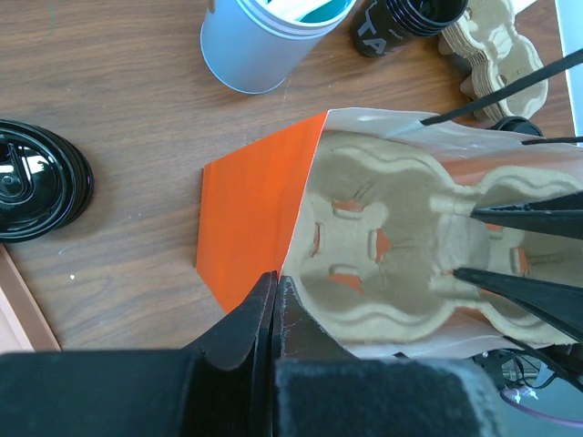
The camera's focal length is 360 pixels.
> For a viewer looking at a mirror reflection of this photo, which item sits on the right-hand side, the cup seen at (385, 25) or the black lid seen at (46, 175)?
the black lid
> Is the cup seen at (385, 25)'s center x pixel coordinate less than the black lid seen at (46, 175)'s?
no
